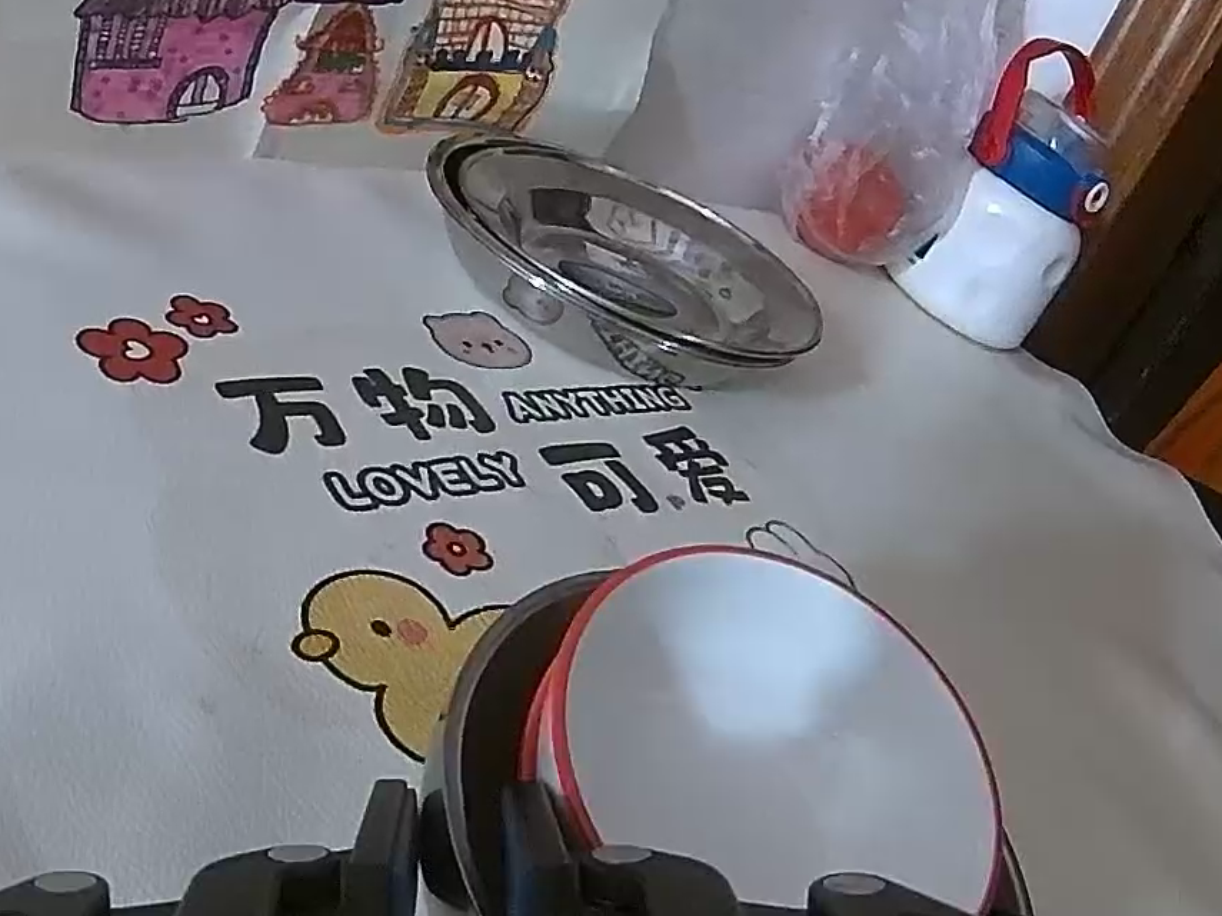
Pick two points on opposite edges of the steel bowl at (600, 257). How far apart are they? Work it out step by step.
Actual size: about 15.7 cm
Edges: (432, 186), (804, 353)
Size in the image = sqrt((804 - 432)^2 + (353 - 186)^2) = 408 px
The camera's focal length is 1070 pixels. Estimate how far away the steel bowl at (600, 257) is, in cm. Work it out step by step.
Depth = focal length * actual size / size in the image = 1070 * 15.7 / 408 = 41.2 cm
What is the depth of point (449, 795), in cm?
15.7
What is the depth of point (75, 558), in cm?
23.2
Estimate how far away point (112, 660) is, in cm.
21.7
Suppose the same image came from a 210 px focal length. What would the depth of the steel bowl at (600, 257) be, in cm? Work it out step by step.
Depth = focal length * actual size / size in the image = 210 * 15.7 / 408 = 8.1 cm
